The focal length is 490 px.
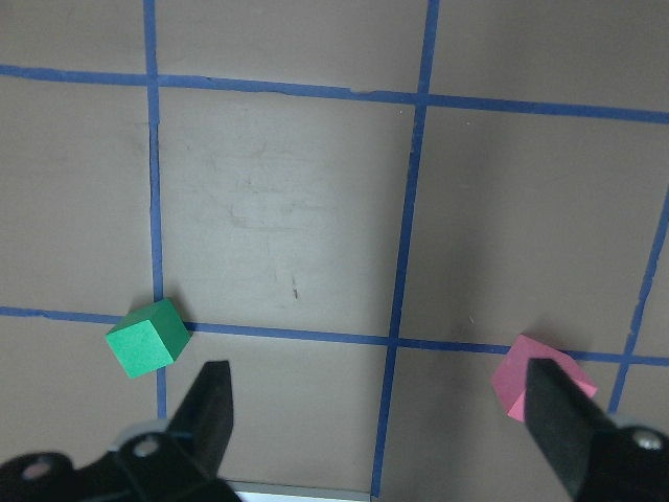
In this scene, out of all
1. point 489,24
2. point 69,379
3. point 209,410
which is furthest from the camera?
point 69,379

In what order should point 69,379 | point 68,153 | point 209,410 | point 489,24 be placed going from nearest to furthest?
point 209,410 → point 489,24 → point 68,153 → point 69,379

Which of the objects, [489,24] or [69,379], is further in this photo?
[69,379]

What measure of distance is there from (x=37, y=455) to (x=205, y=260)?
0.394 meters

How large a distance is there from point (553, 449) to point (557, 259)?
15.02 inches

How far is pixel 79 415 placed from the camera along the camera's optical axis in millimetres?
538

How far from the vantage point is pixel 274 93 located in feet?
1.420

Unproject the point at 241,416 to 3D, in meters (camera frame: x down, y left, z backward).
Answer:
(0.182, 0.110, -0.533)

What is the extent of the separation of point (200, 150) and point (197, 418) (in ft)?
1.227

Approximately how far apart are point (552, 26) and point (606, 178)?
14.3 centimetres

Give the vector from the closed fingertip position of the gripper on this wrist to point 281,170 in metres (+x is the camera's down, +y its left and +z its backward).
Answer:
(-0.111, 0.068, -0.294)

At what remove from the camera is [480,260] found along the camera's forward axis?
0.474m

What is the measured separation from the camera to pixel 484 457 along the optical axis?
1.776 ft

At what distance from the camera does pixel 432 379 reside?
1.685ft

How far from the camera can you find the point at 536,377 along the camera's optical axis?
13.6 centimetres

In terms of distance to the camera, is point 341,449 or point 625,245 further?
point 341,449

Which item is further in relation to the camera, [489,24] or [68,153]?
[68,153]

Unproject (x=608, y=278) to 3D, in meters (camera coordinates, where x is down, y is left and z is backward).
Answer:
(0.028, -0.259, -0.476)

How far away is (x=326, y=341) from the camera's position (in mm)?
504

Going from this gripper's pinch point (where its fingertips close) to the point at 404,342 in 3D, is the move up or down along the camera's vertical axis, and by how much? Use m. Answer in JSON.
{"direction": "down", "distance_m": 0.057}

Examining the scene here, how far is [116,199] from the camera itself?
0.465 meters

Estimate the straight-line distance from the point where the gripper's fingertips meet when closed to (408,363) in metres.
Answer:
0.363

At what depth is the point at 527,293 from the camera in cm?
48.3

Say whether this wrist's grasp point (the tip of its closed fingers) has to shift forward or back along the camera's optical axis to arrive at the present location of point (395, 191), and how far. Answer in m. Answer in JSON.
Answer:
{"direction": "forward", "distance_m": 0.297}

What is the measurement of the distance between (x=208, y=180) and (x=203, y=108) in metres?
0.065

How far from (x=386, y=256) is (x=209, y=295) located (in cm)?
18.1

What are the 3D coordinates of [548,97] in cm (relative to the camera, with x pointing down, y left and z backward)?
(-13.3, -18.0, -42.8)
